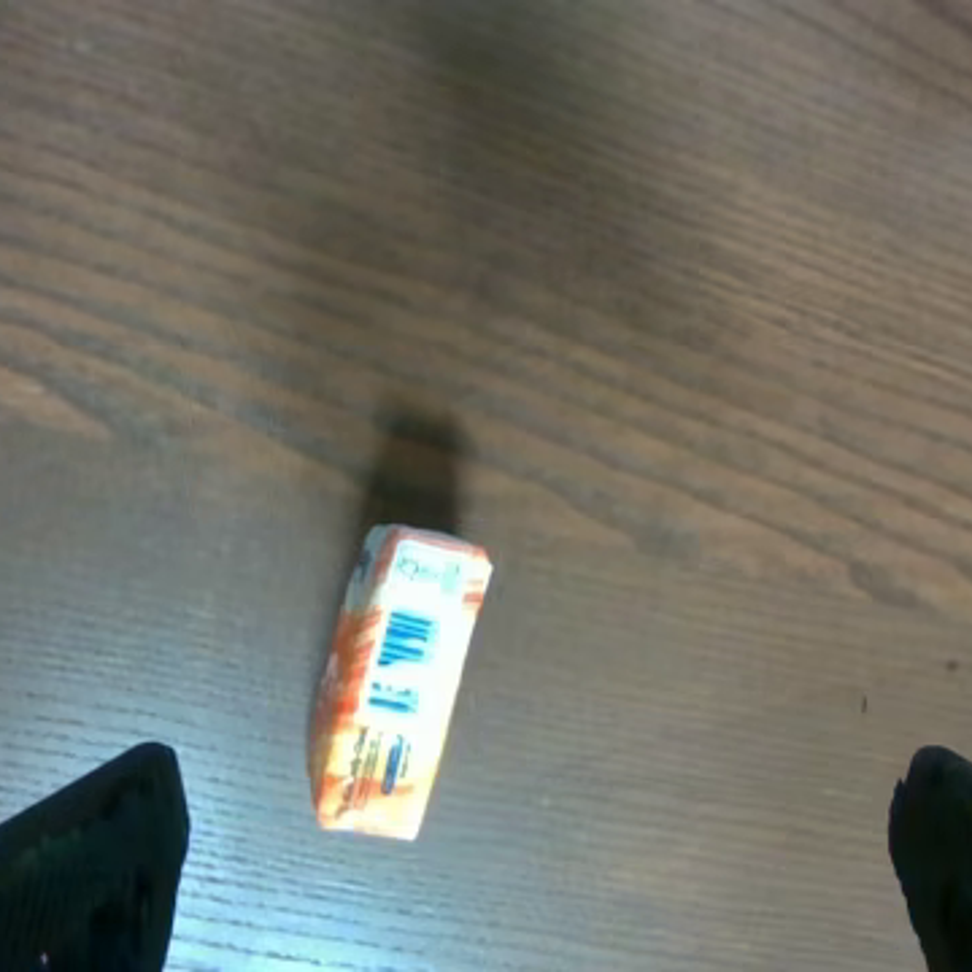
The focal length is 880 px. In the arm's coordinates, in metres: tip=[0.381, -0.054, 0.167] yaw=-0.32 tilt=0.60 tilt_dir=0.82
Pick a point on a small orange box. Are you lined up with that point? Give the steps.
Small orange box: pixel (422, 576)
Going straight down, the gripper lands at: (392, 663)
Gap right in the image ≈ 0.007 m
Gap up in the image ≈ 0.021 m
Image right, in the arm's axes = (cos(yaw), sin(yaw)) = (cos(-0.32), sin(-0.32)) = (0.949, -0.315)
Image up, in the arm's axes = (-sin(yaw), cos(yaw)) = (0.315, 0.949)
Move = gap right × image right + gap up × image up = 0.007 × (0.949, -0.315) + 0.021 × (0.315, 0.949) = (0.013, 0.018) m
Target = tip + move = (0.381, -0.054) + (0.013, 0.018) = (0.394, -0.036) m
Length of the move = √(0.013² + 0.018²) = 0.022 m
Lined up (within 0.02 m)? 0.022 ≥ 0.02, so no
